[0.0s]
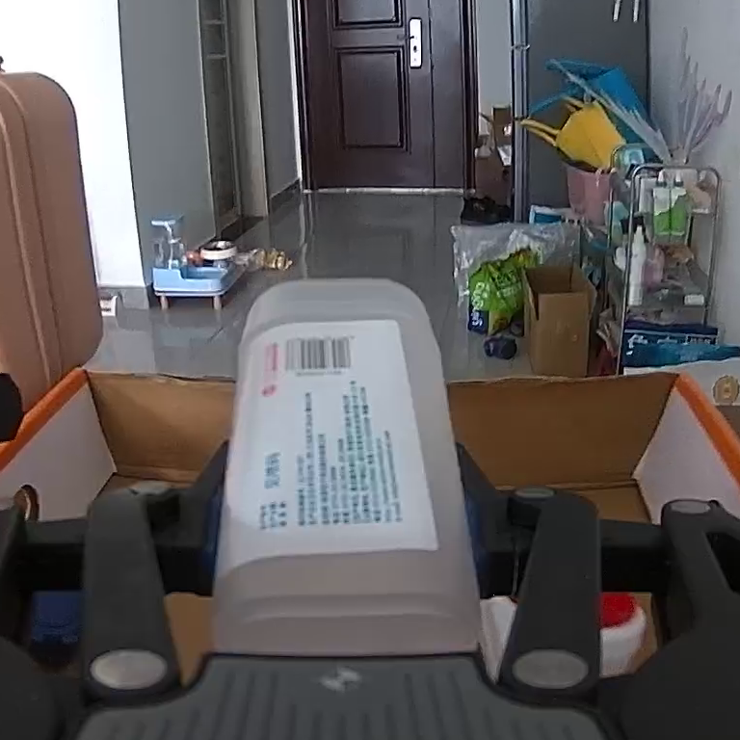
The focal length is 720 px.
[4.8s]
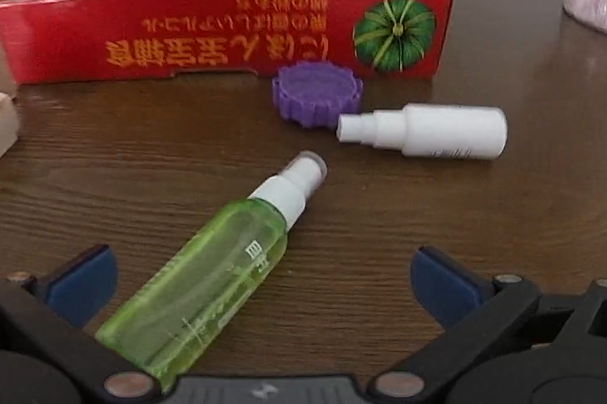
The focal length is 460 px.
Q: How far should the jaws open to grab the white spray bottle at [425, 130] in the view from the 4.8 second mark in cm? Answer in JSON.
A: {"result_cm": 2.9}
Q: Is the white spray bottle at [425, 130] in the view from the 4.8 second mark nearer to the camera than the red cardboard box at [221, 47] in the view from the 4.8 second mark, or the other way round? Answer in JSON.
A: {"result": "white spray bottle"}
